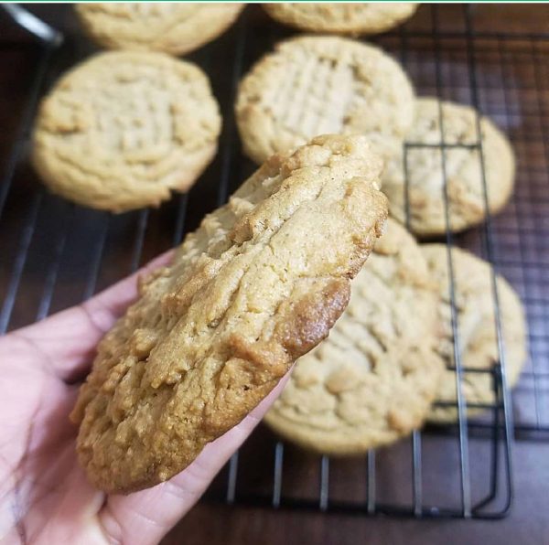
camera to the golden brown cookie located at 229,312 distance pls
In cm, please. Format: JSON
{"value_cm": 18.9}
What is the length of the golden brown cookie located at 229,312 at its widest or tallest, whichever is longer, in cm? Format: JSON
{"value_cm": 9.5}
